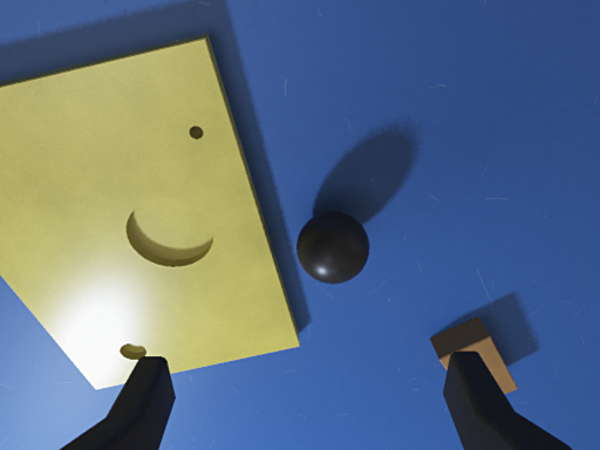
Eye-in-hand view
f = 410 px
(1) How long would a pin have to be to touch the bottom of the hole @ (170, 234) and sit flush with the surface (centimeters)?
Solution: approximately 0.6 cm
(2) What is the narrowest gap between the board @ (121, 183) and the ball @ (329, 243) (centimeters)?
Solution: approximately 1.6 cm
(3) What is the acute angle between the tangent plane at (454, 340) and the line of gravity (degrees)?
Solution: approximately 0°
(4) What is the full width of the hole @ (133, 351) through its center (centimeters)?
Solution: approximately 1.7 cm
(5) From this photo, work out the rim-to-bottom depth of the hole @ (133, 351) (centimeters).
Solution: approximately 0.6 cm
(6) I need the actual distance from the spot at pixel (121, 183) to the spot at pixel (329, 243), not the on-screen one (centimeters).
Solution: approximately 10.7 cm
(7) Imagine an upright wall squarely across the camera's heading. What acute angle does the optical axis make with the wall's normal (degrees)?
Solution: approximately 55°
